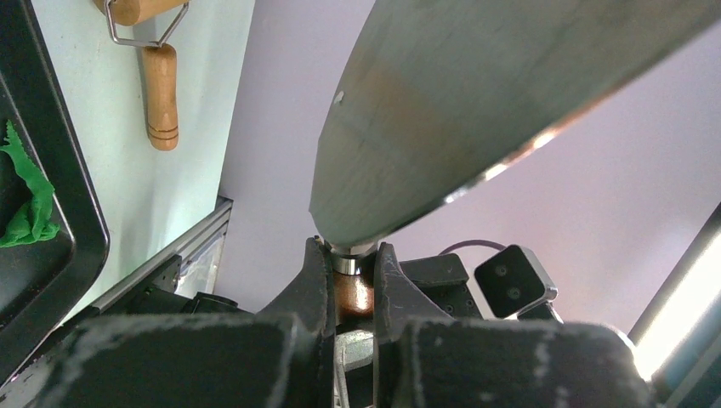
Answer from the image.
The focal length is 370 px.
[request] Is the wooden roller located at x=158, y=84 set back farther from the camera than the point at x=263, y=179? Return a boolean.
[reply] False
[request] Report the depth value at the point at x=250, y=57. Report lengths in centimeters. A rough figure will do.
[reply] Approximately 66 cm
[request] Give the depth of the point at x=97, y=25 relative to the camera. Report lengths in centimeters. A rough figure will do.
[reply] Approximately 28 cm
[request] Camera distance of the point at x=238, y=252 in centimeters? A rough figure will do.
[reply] Approximately 80 cm
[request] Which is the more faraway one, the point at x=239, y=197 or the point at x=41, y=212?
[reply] The point at x=239, y=197
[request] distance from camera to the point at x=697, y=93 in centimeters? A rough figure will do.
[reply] Approximately 62 cm
